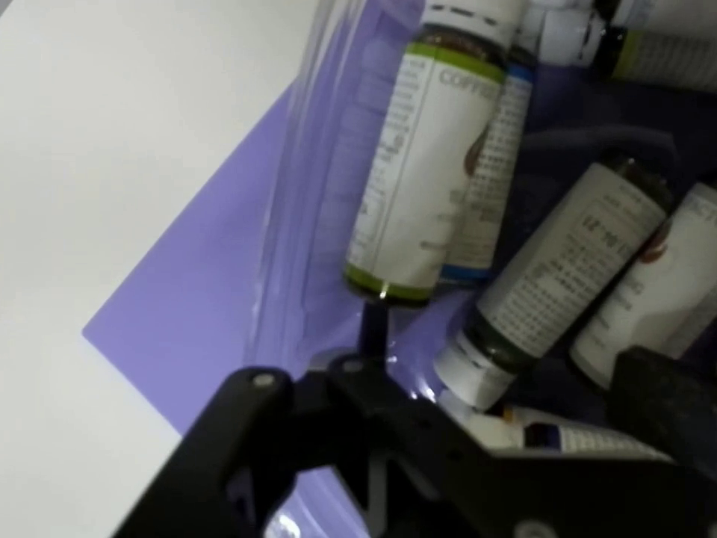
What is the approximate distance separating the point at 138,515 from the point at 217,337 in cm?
11.6

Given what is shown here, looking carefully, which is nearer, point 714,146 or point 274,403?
point 274,403

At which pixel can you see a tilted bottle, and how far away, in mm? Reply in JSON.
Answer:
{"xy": [682, 277], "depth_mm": 130}

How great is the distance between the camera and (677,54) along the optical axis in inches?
5.01

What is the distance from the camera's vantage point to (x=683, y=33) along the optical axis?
0.122m

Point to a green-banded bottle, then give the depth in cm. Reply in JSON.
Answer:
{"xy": [428, 172], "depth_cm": 13.0}

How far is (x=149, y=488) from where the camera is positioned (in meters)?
0.088

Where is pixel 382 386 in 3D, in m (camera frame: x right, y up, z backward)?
(0.005, -0.024, -0.112)

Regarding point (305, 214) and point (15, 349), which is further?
point (15, 349)

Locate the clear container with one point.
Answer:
[278, 262]

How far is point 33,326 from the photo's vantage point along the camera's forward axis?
214 millimetres

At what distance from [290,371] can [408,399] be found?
94 mm

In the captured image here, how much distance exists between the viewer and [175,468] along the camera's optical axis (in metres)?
0.091

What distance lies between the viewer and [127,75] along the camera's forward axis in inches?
7.48

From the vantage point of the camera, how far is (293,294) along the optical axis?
18.6 centimetres

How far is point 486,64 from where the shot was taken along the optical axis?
0.125 metres

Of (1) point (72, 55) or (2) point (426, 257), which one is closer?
(2) point (426, 257)

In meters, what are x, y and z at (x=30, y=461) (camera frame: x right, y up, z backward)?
(-0.126, -0.075, -0.223)

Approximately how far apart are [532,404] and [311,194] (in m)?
0.096

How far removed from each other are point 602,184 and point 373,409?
0.082 metres
